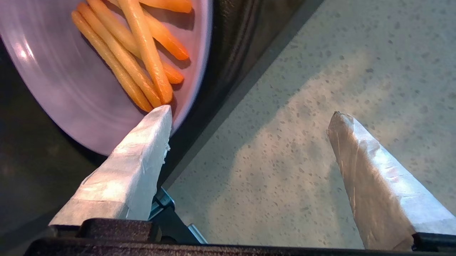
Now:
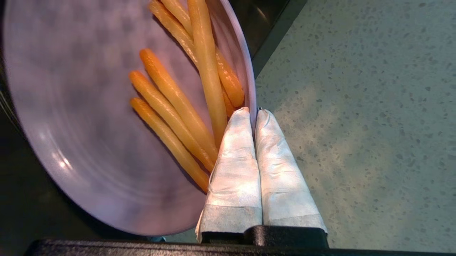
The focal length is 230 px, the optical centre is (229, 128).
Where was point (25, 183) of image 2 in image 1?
[32, 133]
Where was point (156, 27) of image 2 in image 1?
out of view
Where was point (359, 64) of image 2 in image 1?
[442, 25]
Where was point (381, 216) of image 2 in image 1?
hidden
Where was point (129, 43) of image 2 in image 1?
out of view
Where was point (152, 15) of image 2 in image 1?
out of view
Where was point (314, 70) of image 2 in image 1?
[373, 29]
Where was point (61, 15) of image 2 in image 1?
out of view
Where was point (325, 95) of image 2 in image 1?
[381, 65]
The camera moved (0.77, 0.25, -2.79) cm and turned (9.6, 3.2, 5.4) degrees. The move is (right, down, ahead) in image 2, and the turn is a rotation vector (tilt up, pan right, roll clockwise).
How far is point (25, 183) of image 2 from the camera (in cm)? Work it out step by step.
Match in image 1: (32, 133)
Lens distortion: small
Without the rotation = (32, 133) rotated by (-9.6, -3.2, -5.4) degrees = (6, 194)
Parallax in x = 6 - 25 = -19 px
Pixels from centre = 6 - 229 = -223 px
Depth = (focal length * move right - pixels from centre * move ahead) / parallax = (230 * 0.77 - (-223) * (-2.79)) / (-19) = (177.1 - 622.17) / (-19) = -445.07 / (-19) = 23.4 cm
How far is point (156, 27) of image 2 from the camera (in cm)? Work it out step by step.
Match in image 1: out of view, so can't triangulate
Estimated depth ≈ 15.8 cm
